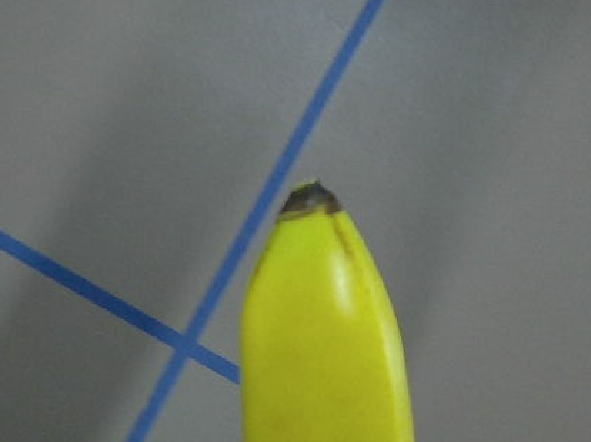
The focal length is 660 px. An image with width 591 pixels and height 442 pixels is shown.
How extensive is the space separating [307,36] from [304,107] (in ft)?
0.167

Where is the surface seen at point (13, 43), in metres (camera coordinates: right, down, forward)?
(-0.187, -0.118, 0.430)

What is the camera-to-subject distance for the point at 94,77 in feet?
1.423

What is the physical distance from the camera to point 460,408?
0.435m

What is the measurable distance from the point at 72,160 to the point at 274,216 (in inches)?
5.41

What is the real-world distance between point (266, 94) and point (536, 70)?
7.58 inches

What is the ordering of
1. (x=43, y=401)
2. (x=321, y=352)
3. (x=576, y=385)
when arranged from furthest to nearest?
(x=576, y=385) > (x=43, y=401) > (x=321, y=352)

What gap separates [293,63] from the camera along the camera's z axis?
45.0 centimetres

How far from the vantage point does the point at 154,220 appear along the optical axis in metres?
0.428

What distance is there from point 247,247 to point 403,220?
106 mm

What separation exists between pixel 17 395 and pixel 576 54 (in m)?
0.442

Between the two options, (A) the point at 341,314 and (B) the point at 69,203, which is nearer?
(A) the point at 341,314

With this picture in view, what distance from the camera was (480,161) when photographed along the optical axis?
456 millimetres

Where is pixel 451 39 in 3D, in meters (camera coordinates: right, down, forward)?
(0.110, -0.128, 0.464)

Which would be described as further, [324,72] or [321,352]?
[324,72]

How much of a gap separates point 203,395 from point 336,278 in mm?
306

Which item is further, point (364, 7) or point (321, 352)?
point (364, 7)

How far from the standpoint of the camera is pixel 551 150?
0.462 m

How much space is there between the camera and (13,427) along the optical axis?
40.4 centimetres

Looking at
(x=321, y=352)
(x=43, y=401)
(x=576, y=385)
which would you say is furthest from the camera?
(x=576, y=385)

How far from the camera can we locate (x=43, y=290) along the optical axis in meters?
0.415

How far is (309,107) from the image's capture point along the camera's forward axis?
447mm

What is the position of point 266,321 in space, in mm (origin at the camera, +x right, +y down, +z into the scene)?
(-6, 21, 141)
